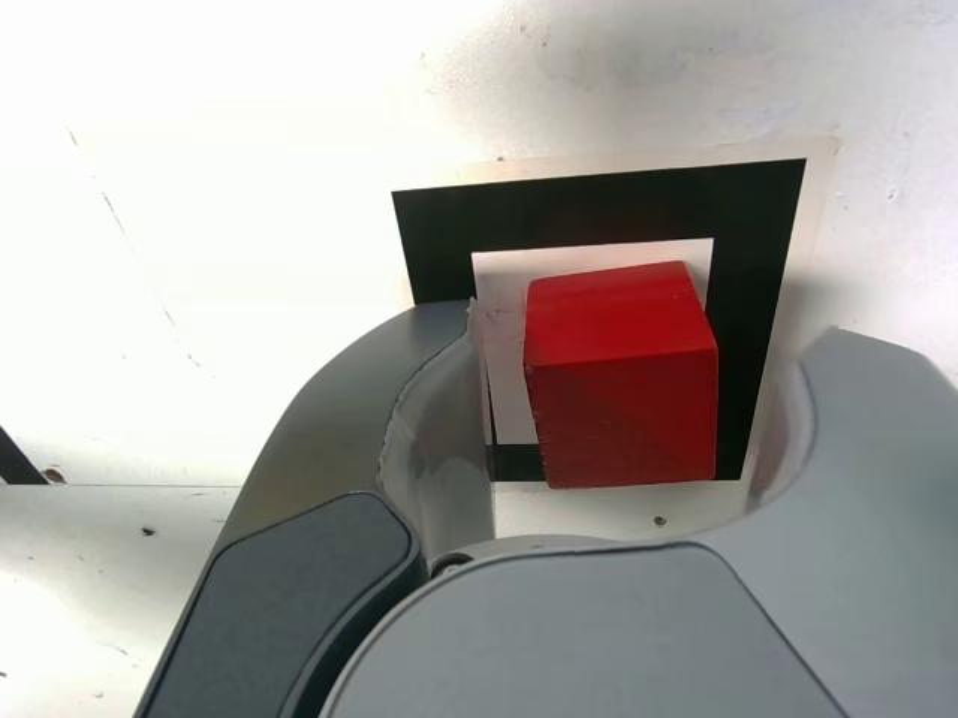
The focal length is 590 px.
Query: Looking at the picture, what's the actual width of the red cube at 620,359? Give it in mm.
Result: Approximately 40 mm.
